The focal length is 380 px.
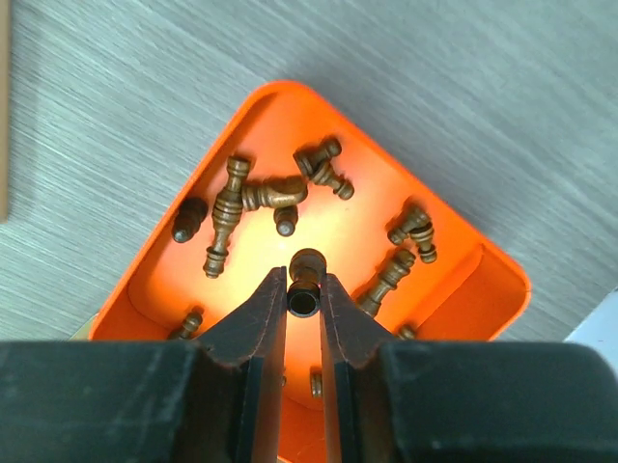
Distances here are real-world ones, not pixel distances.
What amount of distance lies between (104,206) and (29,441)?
23.2 centimetres

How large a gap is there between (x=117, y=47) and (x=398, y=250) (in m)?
0.204

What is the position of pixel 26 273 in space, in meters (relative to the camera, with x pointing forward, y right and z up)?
(0.246, -0.186, -0.028)

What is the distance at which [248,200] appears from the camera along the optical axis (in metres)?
0.220

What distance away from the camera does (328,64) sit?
21.2 centimetres

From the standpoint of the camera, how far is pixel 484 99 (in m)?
0.224

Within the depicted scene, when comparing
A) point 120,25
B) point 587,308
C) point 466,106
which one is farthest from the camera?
point 587,308

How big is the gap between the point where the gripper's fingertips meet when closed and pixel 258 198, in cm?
8.6

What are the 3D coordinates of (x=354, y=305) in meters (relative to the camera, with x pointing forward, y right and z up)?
(0.105, 0.012, -0.020)

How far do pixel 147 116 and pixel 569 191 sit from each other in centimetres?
27.1

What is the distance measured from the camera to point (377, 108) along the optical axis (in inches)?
8.75

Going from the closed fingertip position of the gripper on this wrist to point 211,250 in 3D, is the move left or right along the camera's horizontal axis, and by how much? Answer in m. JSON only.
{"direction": "left", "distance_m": 0.058}

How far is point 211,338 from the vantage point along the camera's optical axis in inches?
3.17

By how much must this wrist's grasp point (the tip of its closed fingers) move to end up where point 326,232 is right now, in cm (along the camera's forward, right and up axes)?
(9.6, 1.3, 1.7)

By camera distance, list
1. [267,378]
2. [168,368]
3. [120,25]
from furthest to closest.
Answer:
[120,25] → [267,378] → [168,368]

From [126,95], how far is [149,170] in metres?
0.043

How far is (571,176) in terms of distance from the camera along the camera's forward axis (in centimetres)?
24.5

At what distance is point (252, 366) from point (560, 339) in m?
0.315

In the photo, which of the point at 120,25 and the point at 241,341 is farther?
the point at 120,25

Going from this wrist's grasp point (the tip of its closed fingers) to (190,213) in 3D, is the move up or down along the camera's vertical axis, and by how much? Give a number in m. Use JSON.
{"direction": "up", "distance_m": 0.028}

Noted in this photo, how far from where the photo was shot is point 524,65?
8.62 inches

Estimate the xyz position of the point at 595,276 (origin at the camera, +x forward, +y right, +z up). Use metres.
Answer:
(0.273, 0.208, -0.033)

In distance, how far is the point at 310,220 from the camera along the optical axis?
24.1 cm

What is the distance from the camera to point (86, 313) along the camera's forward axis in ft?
0.848

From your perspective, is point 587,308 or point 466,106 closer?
point 466,106

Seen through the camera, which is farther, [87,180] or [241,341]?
[87,180]

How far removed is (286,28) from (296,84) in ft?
0.207
